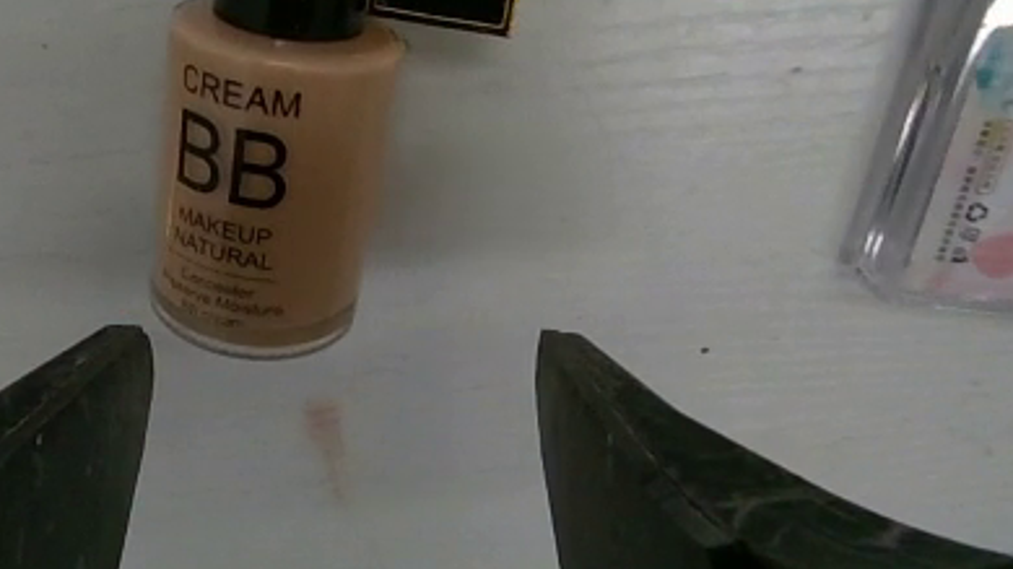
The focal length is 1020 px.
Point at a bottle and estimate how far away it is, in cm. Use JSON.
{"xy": [281, 68], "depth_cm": 14.7}
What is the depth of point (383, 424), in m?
0.216
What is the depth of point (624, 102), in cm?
18.1
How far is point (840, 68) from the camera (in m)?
0.176
